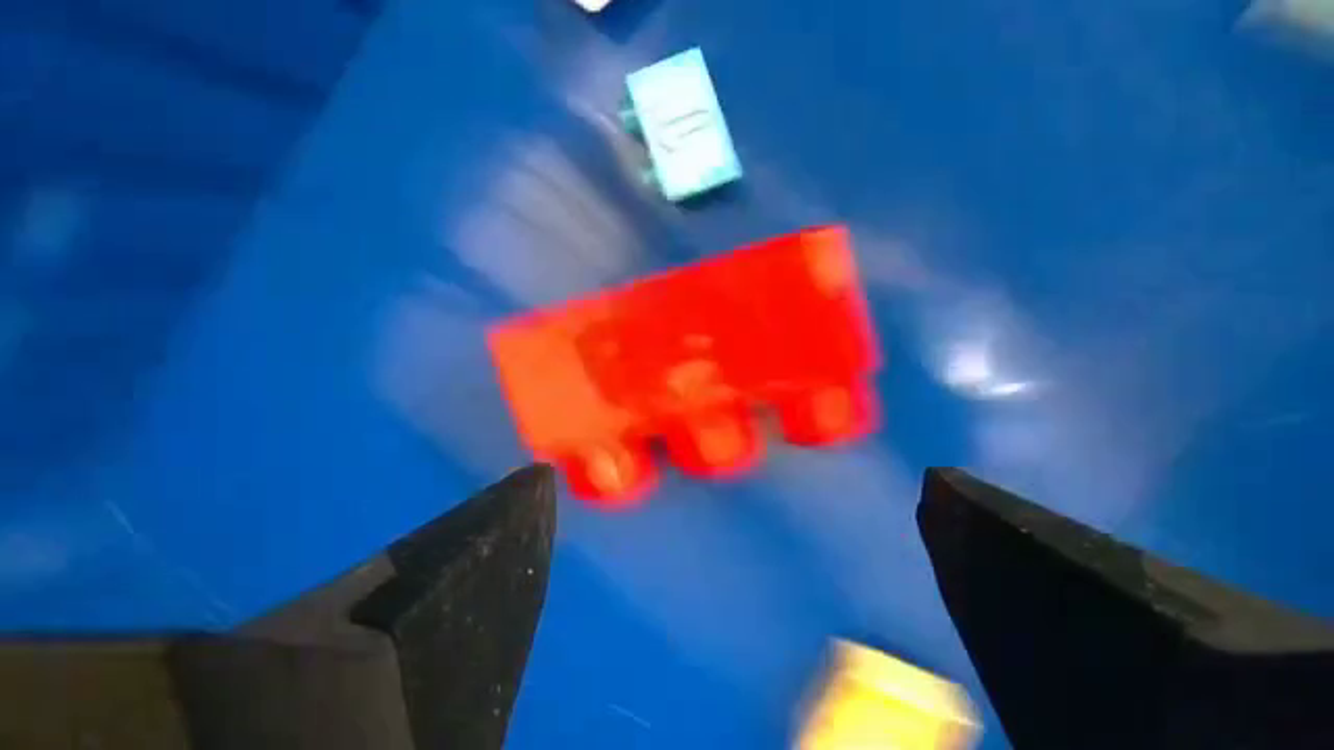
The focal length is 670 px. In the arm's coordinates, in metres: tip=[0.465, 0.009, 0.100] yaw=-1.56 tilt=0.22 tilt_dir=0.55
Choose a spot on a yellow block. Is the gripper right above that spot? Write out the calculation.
Yellow block: at (886, 698)
Where the gripper would land: (750, 399)
Offset right in the picture ≈ 0.045 m
Offset up in the picture ≈ -0.097 m
Picture right, in the arm's axes = (cos(yaw), sin(yaw)) = (cos(-1.56), sin(-1.56)) = (0.011, -1.000)
Picture up, in the arm's axes = (-sin(yaw), cos(yaw)) = (1.000, 0.011)
Move = offset right * picture right + offset up * picture up = 0.045 * (0.011, -1.000) + (-0.097) * (1.000, 0.011) = (-0.097, -0.046) m
Target = tip + move = (0.465, 0.009) + (-0.097, -0.046) = (0.368, -0.037) m
Distance to move = sqrt((-0.097)^2 + (-0.046)^2) = 0.107 m
Lined up (within 0.02 m)? 0.107 >= 0.02, so no
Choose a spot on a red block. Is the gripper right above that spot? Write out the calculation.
Red block: at (688, 363)
Where the gripper would land: (750, 399)
Offset right in the picture ≈ -0.016 m
Offset up in the picture ≈ 0.010 m
Picture right, in the arm's axes = (cos(yaw), sin(yaw)) = (cos(-1.56), sin(-1.56)) = (0.011, -1.000)
Picture up, in the arm's axes = (-sin(yaw), cos(yaw)) = (1.000, 0.011)
Move = offset right * picture right + offset up * picture up = -0.016 * (0.011, -1.000) + 0.010 * (1.000, 0.011) = (0.010, 0.016) m
Target = tip + move = (0.465, 0.009) + (0.010, 0.016) = (0.475, 0.025) m
Distance to move = sqrt(0.010^2 + 0.016^2) = 0.019 m
Lined up (within 0.02 m)? 0.019 < 0.02, so yes
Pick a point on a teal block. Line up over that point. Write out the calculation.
Teal block: at (682, 126)
Where the gripper would land: (750, 399)
Offset right in the picture ≈ -0.020 m
Offset up in the picture ≈ 0.074 m
Picture right, in the arm's axes = (cos(yaw), sin(yaw)) = (cos(-1.56), sin(-1.56)) = (0.011, -1.000)
Picture up, in the arm's axes = (-sin(yaw), cos(yaw)) = (1.000, 0.011)
Move = offset right * picture right + offset up * picture up = -0.020 * (0.011, -1.000) + 0.074 * (1.000, 0.011) = (0.074, 0.021) m
Target = tip + move = (0.465, 0.009) + (0.074, 0.021) = (0.539, 0.030) m
Distance to move = sqrt(0.074^2 + 0.021^2) = 0.077 m
Lined up before the move (within 0.02 m)? 0.077 >= 0.02, so no
